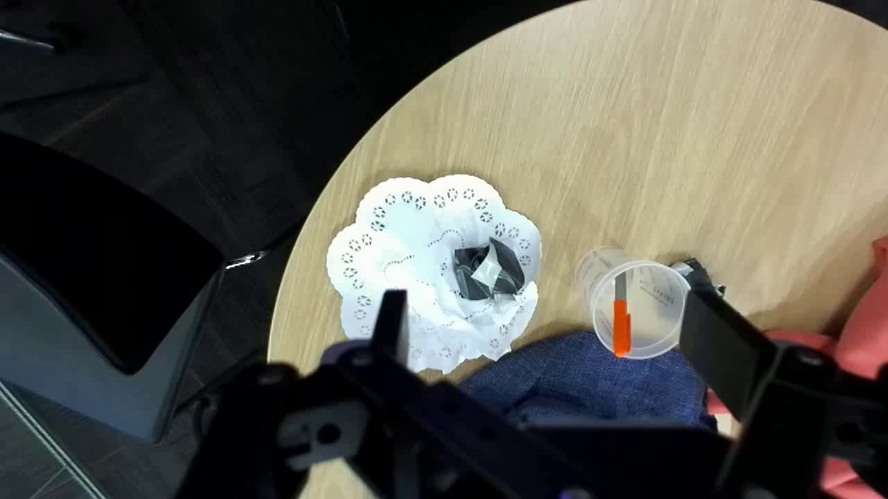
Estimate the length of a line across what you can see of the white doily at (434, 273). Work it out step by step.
Real span ~ 22.2 cm
Edges: (331, 280), (537, 268)
Span in the image = sqrt((537 - 331)**2 + (280 - 268)**2) = 206 px
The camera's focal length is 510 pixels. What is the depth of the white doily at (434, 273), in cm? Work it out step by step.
Depth = focal length * real span / span in the image = 510 * 22.2 / 206 = 55.0 cm
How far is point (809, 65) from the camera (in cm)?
50.7
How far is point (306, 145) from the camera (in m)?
1.24
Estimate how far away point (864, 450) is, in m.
0.11
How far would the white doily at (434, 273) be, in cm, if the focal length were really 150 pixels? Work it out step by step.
Depth = focal length * real span / span in the image = 150 * 22.2 / 206 = 16.2 cm
